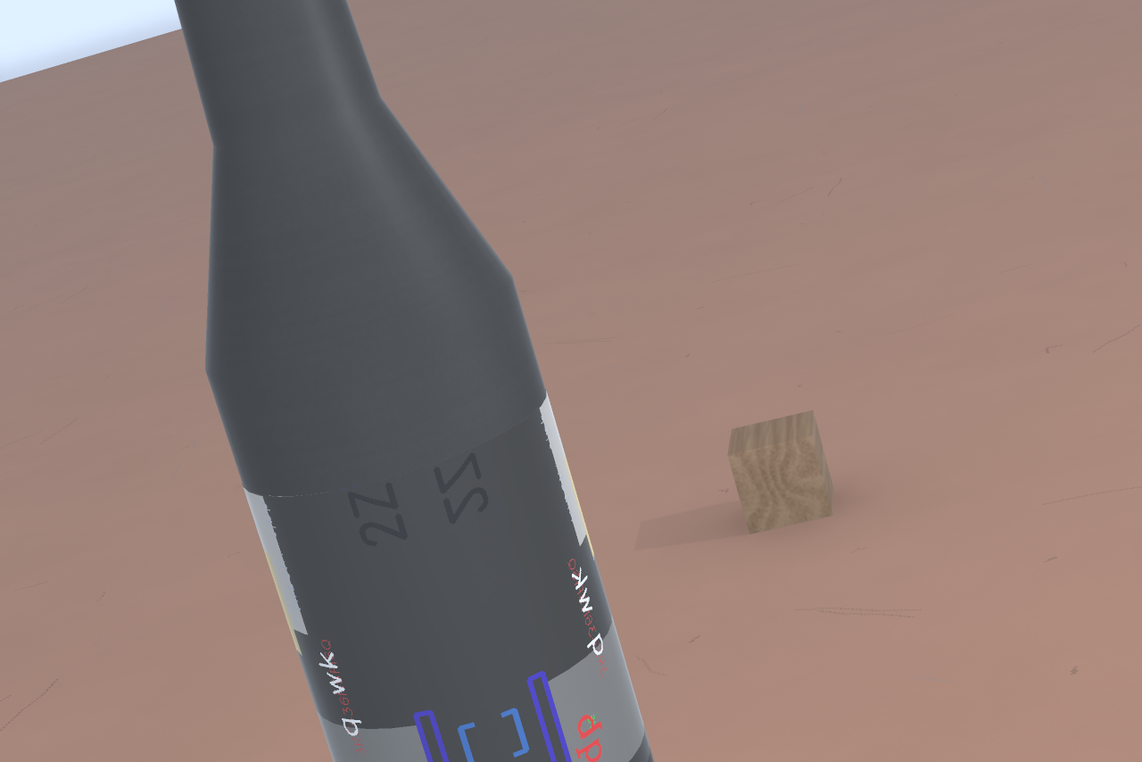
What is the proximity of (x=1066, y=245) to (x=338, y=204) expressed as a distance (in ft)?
1.795

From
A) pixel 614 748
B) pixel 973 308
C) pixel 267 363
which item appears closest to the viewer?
pixel 267 363

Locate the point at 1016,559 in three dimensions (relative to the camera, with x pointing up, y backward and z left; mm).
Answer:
(-46, -622, -116)

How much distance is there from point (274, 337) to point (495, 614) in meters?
0.064

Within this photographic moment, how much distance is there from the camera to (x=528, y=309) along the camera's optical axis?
107.4 centimetres

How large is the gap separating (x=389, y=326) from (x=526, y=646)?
65 millimetres

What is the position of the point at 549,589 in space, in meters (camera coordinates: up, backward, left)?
(-0.038, -0.439, 0.004)

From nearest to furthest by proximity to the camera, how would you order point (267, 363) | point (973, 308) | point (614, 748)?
1. point (267, 363)
2. point (614, 748)
3. point (973, 308)

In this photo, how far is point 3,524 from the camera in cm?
96.1

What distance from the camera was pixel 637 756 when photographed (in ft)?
1.504

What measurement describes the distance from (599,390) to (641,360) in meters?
0.033

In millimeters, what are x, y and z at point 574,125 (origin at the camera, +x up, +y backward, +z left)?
(169, -1574, -2)

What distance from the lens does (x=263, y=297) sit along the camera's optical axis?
0.423 metres

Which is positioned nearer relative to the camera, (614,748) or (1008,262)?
(614,748)

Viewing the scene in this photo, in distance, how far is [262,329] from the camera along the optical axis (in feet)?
1.390

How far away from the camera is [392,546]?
427 millimetres

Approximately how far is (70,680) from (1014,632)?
31.4cm

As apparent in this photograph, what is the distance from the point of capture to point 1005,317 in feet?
2.770

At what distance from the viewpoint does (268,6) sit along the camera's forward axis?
41.8 cm

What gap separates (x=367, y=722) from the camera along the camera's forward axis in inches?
17.37

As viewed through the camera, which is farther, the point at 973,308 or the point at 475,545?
the point at 973,308

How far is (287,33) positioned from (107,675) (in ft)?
1.196
